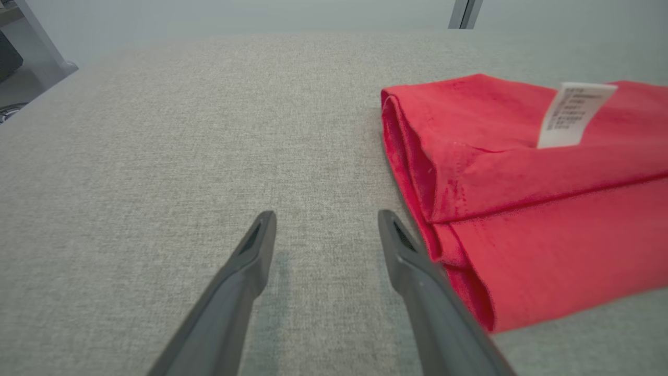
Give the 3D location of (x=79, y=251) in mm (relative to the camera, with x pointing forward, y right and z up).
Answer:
(123, -127, -25)

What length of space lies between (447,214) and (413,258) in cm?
4.8

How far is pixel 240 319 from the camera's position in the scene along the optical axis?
2.74 inches

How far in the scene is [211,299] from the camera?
0.066 m

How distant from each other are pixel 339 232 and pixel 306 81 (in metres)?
0.149

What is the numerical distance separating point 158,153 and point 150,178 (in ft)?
0.071

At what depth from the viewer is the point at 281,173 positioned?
0.148 meters

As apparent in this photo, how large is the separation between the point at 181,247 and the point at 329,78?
17.2cm

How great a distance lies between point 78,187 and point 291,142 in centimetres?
13.1

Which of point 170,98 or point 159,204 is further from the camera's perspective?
point 170,98

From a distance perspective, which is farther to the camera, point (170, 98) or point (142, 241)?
point (170, 98)

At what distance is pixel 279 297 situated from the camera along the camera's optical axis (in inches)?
4.33

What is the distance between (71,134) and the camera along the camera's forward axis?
0.185m

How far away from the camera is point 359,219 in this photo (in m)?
0.130

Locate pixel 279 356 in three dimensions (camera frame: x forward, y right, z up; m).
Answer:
(0.099, -0.021, -0.061)

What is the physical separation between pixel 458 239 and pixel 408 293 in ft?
0.159

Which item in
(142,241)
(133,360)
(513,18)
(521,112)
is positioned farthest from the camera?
(513,18)

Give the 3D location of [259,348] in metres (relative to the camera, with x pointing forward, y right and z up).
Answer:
(0.100, -0.029, -0.058)

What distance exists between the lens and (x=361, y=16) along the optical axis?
57.2cm

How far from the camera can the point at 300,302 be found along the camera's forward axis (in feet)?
0.357

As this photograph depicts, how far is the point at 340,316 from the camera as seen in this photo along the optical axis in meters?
0.106

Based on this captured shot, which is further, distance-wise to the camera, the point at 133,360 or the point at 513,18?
the point at 513,18

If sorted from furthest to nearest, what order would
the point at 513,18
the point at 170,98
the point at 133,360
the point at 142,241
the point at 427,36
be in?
the point at 513,18
the point at 427,36
the point at 170,98
the point at 142,241
the point at 133,360
